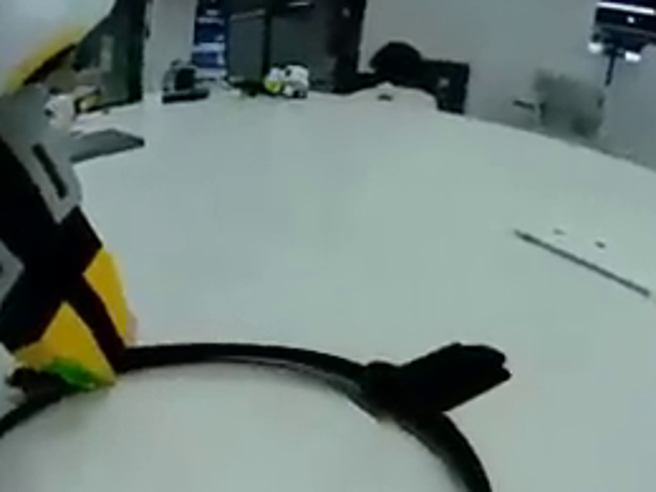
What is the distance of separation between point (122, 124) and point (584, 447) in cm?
114.6

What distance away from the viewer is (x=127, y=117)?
125.7cm

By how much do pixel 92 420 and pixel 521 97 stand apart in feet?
9.889

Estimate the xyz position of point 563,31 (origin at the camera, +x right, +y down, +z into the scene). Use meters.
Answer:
(1.229, -1.339, 2.734)

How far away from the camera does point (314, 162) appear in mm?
622

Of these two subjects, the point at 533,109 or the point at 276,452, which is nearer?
the point at 276,452

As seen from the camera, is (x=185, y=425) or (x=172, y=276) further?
(x=172, y=276)

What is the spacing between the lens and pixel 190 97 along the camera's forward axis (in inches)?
60.37

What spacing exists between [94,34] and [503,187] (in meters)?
6.107

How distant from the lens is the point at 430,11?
2.994 metres

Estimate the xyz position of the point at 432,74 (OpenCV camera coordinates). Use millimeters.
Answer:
(489, -930, 2704)

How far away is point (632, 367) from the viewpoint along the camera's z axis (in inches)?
8.80

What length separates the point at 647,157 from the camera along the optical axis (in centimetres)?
95.5

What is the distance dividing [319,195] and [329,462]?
1.094 ft

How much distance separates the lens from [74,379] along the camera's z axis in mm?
209

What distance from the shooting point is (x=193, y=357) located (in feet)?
0.750

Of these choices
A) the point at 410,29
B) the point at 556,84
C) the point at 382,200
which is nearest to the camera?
the point at 382,200

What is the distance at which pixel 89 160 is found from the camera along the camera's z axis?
0.736 metres

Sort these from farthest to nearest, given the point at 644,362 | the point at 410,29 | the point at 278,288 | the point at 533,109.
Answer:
the point at 410,29, the point at 533,109, the point at 278,288, the point at 644,362

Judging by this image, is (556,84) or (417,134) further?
(556,84)

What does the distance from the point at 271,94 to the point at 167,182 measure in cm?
97.5

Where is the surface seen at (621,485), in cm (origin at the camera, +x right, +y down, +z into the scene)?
(10.2, 8.1, 15.1)

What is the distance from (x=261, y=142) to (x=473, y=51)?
8.194 feet
